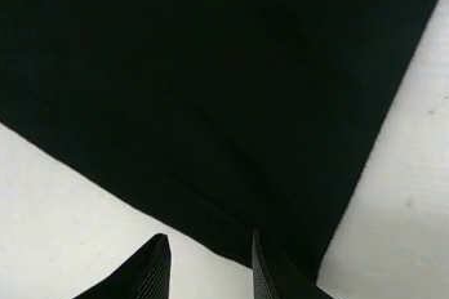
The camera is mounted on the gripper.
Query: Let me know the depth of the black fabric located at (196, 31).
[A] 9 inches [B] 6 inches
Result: A
